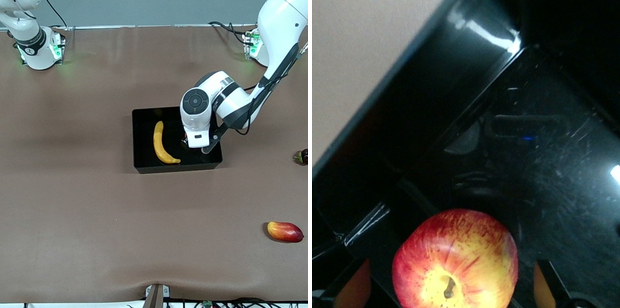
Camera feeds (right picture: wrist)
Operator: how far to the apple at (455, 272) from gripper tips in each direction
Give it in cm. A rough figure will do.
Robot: 0 cm to the right; 1 cm up; 2 cm back
